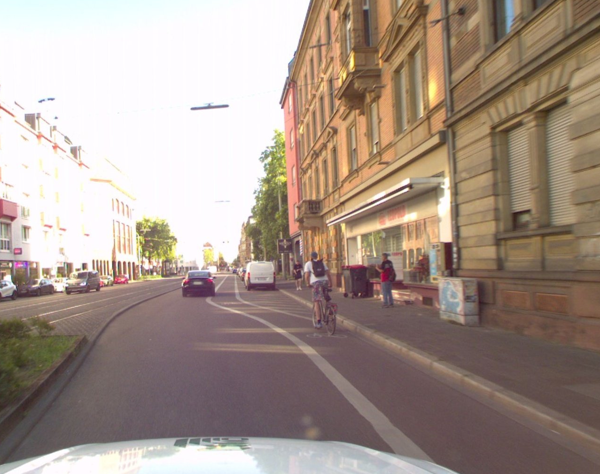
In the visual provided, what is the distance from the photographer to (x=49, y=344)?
7.40 m

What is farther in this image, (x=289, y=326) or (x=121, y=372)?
(x=289, y=326)

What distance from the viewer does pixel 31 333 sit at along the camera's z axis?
7502mm

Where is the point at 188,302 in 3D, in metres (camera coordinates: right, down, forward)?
(-5.45, 3.10, 21.22)

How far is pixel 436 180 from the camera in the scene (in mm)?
12660

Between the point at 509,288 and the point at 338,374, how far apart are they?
486 centimetres

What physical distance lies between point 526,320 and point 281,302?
40.5 ft

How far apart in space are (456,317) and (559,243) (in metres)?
2.90

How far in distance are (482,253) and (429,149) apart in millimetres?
3433

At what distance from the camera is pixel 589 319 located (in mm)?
8034

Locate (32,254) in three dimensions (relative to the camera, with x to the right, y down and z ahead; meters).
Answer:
(-25.59, 1.57, 39.40)

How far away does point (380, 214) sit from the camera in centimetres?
1780

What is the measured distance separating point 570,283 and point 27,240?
42683 millimetres

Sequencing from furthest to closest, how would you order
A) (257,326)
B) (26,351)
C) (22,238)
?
(22,238)
(257,326)
(26,351)

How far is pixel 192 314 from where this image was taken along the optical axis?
15.3m

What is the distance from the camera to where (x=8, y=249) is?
3546 centimetres

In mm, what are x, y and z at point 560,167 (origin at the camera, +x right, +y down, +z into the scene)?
(4382, -1156, 9186)

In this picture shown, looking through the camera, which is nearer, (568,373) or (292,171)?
(568,373)

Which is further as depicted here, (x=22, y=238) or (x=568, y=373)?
(x=22, y=238)

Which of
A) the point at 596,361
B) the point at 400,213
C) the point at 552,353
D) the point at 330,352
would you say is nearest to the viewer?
the point at 596,361

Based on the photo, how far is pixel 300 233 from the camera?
36217mm

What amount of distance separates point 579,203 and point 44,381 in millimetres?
8388

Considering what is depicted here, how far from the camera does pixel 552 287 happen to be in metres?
8.86
